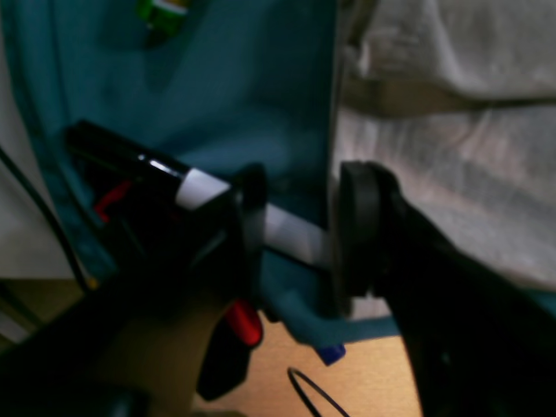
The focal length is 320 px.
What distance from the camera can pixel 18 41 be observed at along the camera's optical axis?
0.424ft

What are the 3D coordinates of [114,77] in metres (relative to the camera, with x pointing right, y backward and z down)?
(-0.064, -0.132, -0.051)

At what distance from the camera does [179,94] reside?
5.16 inches

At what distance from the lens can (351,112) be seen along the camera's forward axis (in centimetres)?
12.1

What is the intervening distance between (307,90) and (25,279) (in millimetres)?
166

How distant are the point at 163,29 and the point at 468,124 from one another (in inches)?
4.69

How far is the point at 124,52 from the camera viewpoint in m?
0.128

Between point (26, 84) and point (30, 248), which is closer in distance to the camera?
point (26, 84)

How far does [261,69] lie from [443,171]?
3.27 inches

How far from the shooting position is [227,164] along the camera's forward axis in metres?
0.138

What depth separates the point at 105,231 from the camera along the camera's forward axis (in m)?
0.129

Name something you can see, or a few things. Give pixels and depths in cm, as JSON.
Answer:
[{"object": "black-and-white marker", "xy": [197, 188], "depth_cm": 12.6}]

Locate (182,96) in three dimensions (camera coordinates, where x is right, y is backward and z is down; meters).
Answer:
(-0.037, -0.131, -0.045)

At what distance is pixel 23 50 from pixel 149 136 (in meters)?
0.053

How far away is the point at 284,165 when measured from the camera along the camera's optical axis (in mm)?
136

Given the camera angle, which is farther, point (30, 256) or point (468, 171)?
point (30, 256)

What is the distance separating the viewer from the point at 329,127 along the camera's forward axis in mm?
127
